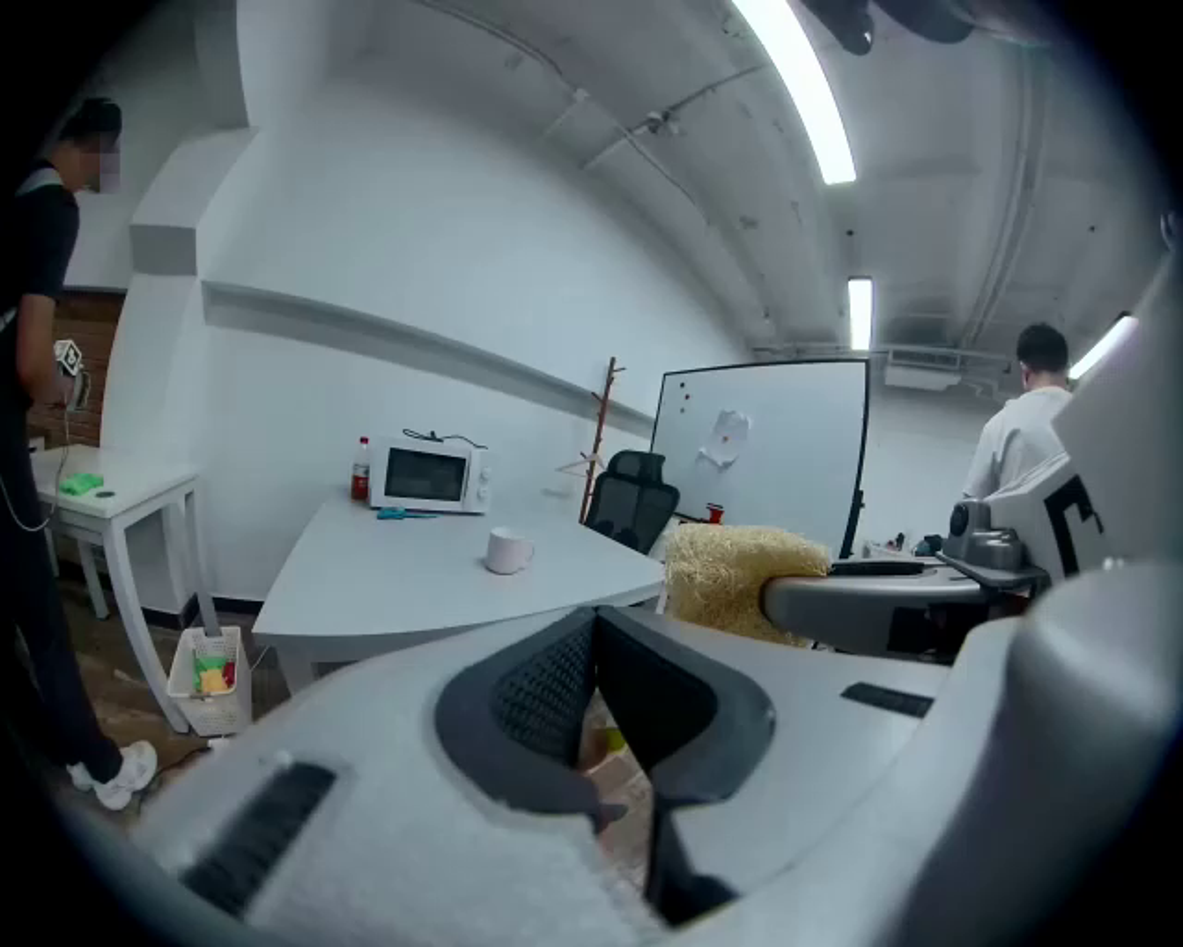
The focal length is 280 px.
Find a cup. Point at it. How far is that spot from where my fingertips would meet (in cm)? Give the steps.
Where the fingertips would meet: at (609, 599), depth ≈ 11.0 cm
Cup: at (509, 548), depth ≈ 59.2 cm
Forward = object depth − fingertip depth = 59.2 − 11.0 = 48.2 cm
Right of the fingertips ≈ -18.9 cm
Down from the fingertips ≈ 11.9 cm
Distance = √(forward² + right² + down²) = √(48.2² + (-18.9)² + 11.9²) = 53.1 cm
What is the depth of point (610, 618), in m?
0.097
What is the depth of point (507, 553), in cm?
59.3
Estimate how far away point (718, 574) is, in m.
0.123
